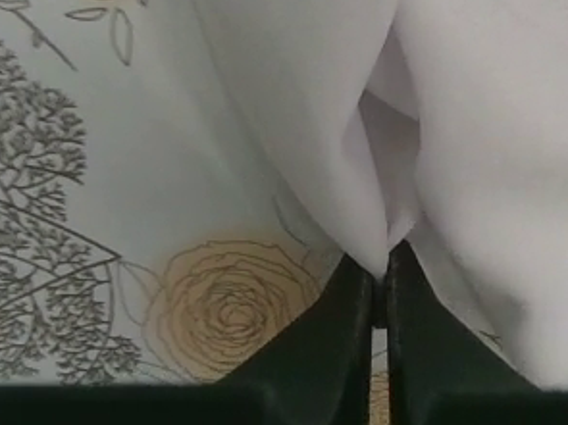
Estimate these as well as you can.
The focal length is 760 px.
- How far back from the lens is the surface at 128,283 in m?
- Around 0.168 meters
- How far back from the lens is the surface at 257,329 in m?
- Around 0.170 meters
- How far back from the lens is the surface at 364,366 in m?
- Around 0.086 meters
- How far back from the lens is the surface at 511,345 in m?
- Around 0.164 meters
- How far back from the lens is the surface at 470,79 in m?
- Around 0.141 meters
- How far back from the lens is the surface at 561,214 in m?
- Around 0.149 meters
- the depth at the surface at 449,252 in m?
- Around 0.159 meters
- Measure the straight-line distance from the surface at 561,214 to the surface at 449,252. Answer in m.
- Around 0.025 meters
